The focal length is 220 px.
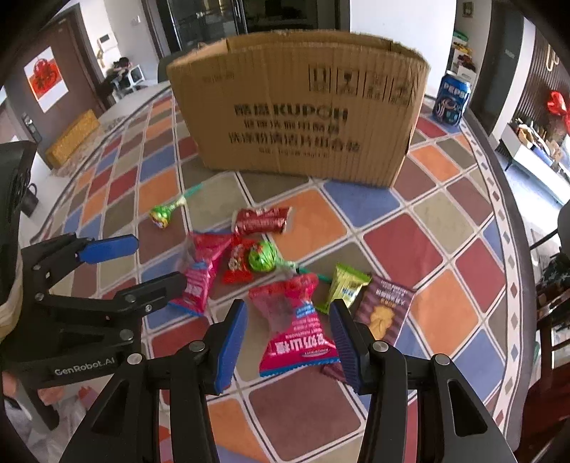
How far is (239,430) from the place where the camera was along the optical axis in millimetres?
122

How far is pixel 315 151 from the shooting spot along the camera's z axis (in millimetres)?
202

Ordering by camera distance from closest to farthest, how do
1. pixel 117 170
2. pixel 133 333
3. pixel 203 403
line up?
pixel 203 403 → pixel 133 333 → pixel 117 170

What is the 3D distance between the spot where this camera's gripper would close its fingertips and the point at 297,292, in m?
0.028

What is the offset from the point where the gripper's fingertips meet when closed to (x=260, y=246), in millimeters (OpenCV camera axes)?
(-23, -36, 48)

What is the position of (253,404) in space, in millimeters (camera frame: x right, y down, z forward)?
(-26, 122, 136)

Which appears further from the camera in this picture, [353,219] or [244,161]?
[244,161]

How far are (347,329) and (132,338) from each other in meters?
0.097

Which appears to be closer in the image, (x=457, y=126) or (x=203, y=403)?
(x=203, y=403)

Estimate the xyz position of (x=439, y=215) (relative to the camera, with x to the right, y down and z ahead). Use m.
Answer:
(0.172, -0.034, 0.206)

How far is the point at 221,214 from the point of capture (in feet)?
0.745

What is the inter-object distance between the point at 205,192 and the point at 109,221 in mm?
168

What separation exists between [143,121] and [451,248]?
677 mm

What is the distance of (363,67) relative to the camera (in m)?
0.112

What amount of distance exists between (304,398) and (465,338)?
0.155 meters

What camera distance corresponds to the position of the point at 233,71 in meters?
0.134

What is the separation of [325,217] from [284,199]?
4.9 cm

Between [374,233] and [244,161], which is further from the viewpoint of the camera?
[244,161]

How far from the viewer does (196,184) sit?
256mm

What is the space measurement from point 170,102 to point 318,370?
66.6 centimetres

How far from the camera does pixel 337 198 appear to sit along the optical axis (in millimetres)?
225

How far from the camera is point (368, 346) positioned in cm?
7.7

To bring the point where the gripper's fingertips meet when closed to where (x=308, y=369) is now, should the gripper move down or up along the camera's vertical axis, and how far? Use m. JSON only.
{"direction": "down", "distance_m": 0.059}

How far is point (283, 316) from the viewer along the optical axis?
0.142m

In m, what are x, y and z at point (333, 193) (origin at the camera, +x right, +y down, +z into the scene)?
(0.049, -0.056, 0.229)

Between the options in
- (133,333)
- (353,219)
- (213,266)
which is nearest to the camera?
(133,333)

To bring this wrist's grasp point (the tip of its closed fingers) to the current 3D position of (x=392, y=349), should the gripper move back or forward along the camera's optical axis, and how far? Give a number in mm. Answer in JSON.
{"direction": "back", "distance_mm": 57}
